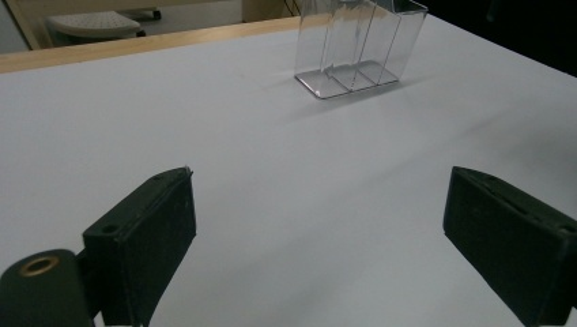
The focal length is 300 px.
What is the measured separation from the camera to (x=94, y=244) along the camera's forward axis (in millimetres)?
59

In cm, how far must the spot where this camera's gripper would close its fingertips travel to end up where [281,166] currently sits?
13.1

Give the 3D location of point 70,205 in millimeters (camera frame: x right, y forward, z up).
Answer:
(-149, 199, -28)

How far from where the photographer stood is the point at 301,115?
298 mm

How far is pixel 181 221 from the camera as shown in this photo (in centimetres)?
8.2

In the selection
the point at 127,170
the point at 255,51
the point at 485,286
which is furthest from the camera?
the point at 255,51

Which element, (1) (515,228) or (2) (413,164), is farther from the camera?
(2) (413,164)

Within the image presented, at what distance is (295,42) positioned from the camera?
41.8 centimetres

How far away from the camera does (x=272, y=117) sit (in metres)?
0.291

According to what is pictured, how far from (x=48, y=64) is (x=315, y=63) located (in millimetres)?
323

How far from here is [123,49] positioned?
39.7 cm

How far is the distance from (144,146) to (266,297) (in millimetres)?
160

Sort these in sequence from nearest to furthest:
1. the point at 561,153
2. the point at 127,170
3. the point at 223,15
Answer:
the point at 127,170 → the point at 561,153 → the point at 223,15

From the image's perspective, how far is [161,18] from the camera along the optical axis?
1.921 meters

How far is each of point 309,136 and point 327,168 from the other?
41 millimetres

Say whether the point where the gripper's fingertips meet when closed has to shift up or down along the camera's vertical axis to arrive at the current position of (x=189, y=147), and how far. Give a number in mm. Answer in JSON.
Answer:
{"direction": "up", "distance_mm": 21}

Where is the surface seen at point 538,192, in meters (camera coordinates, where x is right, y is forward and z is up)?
(0.213, 0.251, -0.025)

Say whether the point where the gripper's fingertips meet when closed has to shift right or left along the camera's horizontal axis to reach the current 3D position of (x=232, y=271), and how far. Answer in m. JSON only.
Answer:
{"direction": "left", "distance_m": 0.044}

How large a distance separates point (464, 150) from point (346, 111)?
0.394 ft

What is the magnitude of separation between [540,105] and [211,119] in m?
0.392

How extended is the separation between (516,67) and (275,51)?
0.358 metres

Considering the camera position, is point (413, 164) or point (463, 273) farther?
point (413, 164)

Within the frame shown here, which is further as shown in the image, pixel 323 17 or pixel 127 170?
pixel 323 17

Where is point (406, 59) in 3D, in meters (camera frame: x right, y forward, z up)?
(0.138, 0.347, 0.123)

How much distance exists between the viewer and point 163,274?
2.97 inches

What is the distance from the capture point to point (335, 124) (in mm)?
292

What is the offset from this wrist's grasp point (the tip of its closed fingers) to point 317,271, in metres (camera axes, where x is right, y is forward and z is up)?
(0.008, 0.069, -0.059)
